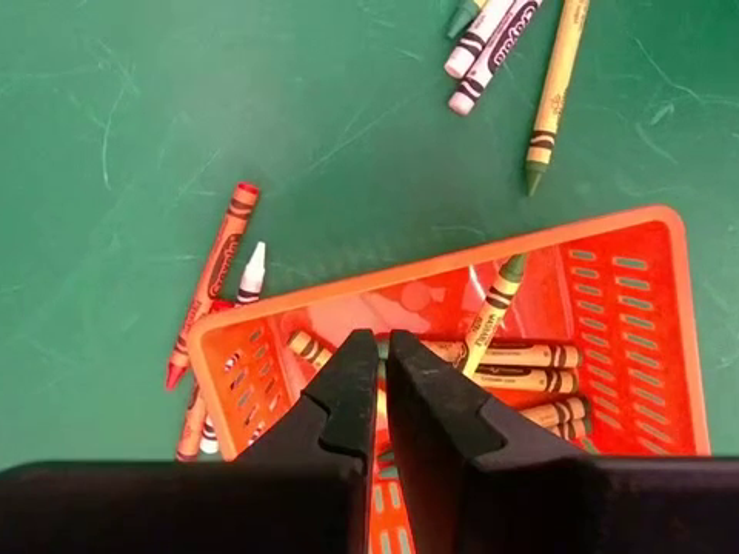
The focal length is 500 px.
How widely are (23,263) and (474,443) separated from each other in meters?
0.205

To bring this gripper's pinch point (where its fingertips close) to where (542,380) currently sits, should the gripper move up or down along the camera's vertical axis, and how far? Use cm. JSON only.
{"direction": "down", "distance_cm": 2.5}

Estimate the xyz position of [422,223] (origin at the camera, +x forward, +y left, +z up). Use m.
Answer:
(0.204, -0.021, 0.021)

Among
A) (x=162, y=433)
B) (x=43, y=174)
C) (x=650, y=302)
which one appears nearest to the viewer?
(x=650, y=302)

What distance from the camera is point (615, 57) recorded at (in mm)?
197

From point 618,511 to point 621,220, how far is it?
130 mm

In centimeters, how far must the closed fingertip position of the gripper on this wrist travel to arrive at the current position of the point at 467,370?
9.0

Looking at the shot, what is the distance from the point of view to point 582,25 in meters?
0.189

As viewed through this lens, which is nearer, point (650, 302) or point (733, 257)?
point (650, 302)

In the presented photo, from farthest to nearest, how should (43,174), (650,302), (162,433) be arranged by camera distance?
(162,433), (43,174), (650,302)

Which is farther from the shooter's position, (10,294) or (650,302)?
(10,294)

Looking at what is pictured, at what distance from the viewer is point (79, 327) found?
20.2 centimetres

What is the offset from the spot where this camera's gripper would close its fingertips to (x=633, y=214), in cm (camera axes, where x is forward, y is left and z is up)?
(4.0, -7.3, 3.6)

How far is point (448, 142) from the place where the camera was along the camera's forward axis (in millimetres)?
199

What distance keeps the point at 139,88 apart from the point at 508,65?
5.60 inches

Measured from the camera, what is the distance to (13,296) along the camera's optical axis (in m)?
0.198

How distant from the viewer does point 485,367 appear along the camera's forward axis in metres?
0.208

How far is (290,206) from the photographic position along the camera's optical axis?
7.84 inches

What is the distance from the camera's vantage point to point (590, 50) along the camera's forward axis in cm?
19.6

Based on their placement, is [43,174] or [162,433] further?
[162,433]

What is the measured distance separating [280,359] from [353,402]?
13.9 cm

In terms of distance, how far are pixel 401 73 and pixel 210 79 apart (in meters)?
0.073

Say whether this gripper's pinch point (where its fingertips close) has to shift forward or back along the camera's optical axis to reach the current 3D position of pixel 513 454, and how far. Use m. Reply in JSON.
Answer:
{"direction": "back", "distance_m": 0.049}

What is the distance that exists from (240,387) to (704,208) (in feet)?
0.645

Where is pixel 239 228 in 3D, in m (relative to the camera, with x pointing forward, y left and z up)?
(0.193, 0.051, 0.019)

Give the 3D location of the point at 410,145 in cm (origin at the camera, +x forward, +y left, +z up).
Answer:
(19.8, -1.6, 5.2)

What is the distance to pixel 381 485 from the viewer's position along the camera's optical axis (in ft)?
0.708
